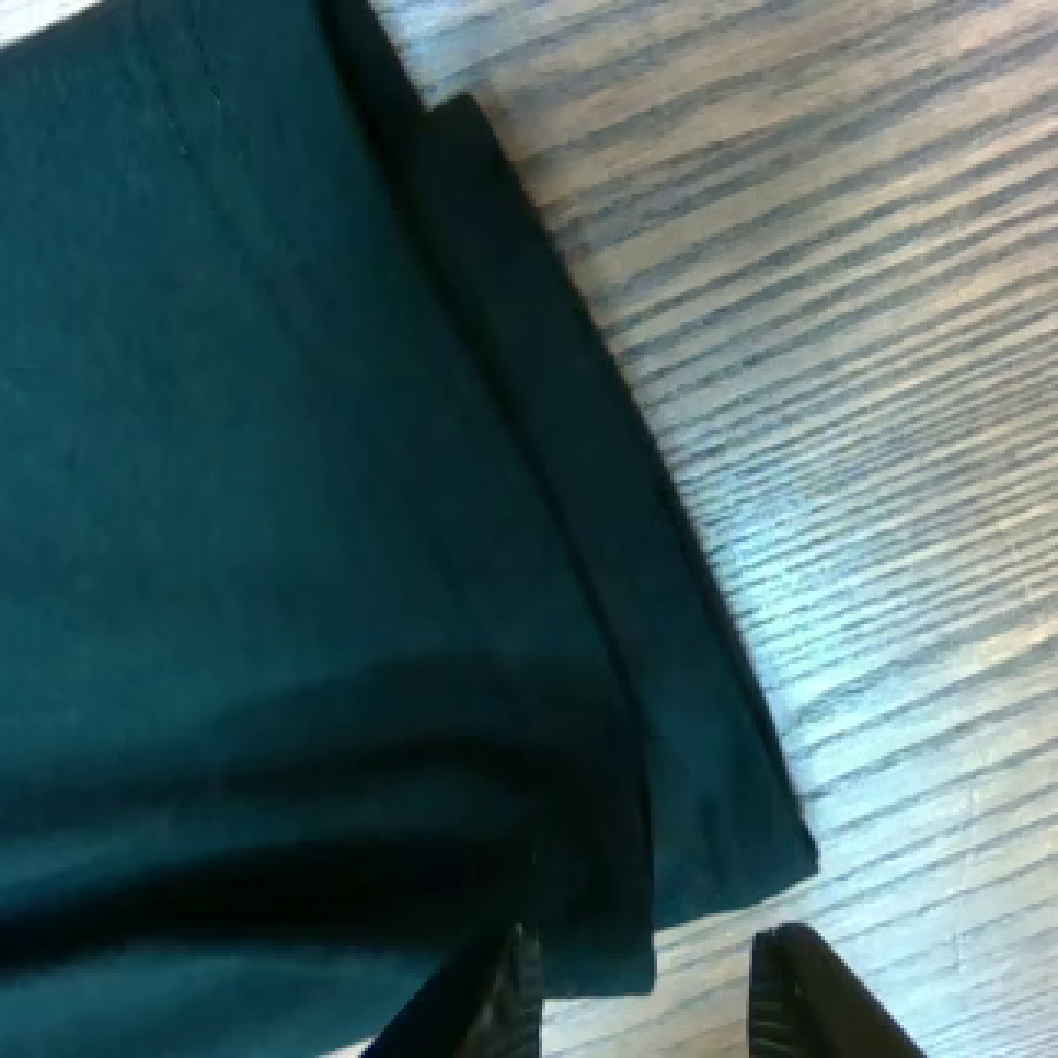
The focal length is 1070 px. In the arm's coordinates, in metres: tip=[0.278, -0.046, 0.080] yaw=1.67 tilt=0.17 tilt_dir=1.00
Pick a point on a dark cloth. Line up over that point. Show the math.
Dark cloth: pixel (172, 668)
Going straight down, the gripper lands at: (572, 536)
Offset right in the picture ~ -0.065 m
Offset up in the picture ~ -0.021 m
Picture right, in the arm's axes = (cos(yaw), sin(yaw)) = (cos(1.67), sin(1.67)) = (-0.099, 0.995)
Picture up, in the arm's axes = (-sin(yaw), cos(yaw)) = (-0.995, -0.099)
Move = offset right * picture right + offset up * picture up = -0.065 * (-0.099, 0.995) + (-0.021) * (-0.995, -0.099) = (0.027, -0.063) m
New position = tip + move = (0.278, -0.046) + (0.027, -0.063) = (0.305, -0.109) m
Distance to move = sqrt(0.027**2 + (-0.063)**2) = 0.069 m
Already lined up (within 0.02 m)? 0.069 >= 0.02, so no
